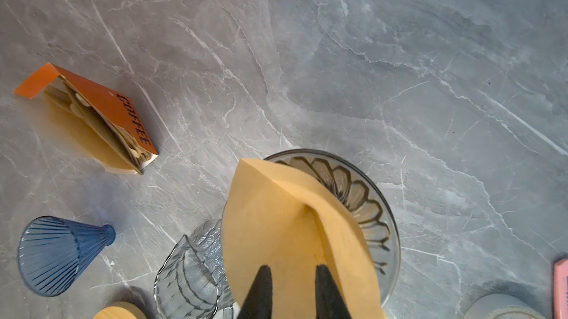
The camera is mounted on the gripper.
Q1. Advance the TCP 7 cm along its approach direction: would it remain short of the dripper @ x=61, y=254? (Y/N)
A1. Y

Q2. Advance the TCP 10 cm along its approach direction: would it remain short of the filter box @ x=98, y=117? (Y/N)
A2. Y

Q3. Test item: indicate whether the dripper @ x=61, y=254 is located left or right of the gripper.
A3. left

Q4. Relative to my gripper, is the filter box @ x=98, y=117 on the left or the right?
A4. left

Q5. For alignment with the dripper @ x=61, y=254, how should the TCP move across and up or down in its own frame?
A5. 33.2 cm to the left, 18.2 cm down

